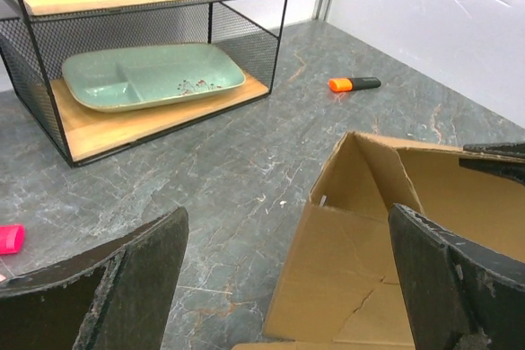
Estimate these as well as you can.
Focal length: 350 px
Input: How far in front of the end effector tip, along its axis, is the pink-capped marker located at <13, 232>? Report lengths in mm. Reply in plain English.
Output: I'd say 66 millimeters.
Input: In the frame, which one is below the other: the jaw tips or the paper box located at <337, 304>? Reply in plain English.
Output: The paper box located at <337, 304> appears below the jaw tips in the frame.
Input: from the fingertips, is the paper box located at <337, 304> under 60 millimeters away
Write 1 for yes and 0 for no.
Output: 0
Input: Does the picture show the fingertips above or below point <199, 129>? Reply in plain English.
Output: The fingertips appear below point <199, 129> in the picture.
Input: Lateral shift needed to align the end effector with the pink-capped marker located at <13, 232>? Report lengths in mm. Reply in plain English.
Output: Looks like 233 millimeters to the left.
